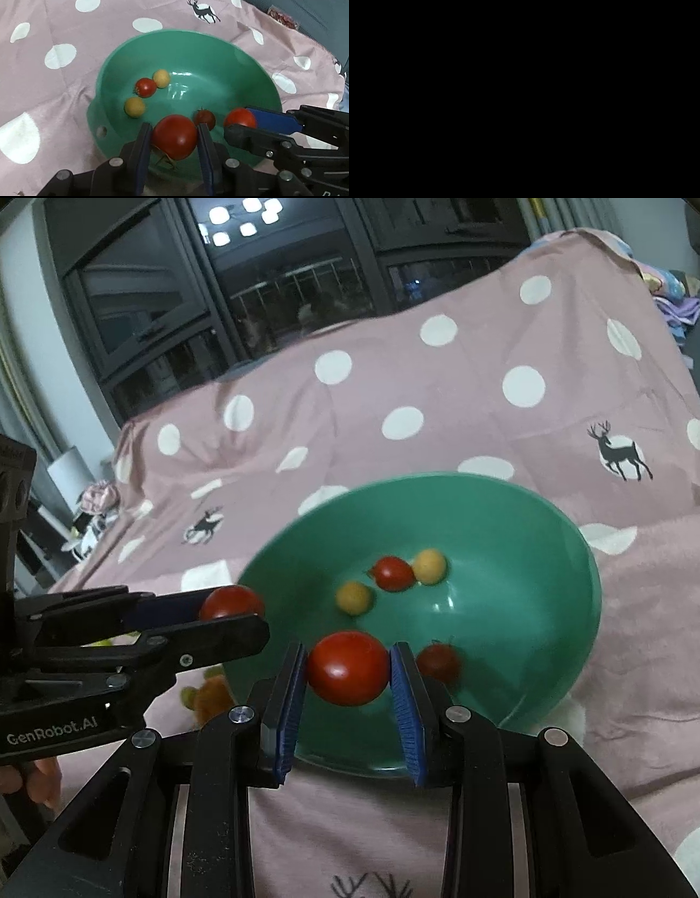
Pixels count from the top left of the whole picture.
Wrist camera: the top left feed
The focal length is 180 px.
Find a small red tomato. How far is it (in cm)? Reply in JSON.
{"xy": [146, 87], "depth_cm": 24.4}
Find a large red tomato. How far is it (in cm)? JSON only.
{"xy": [175, 138], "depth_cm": 10.3}
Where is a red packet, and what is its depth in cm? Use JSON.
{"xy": [282, 16], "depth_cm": 50.3}
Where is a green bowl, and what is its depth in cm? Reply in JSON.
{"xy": [234, 56], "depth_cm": 25.4}
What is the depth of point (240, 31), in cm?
49.4
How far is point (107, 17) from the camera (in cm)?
38.3
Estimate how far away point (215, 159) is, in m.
0.082
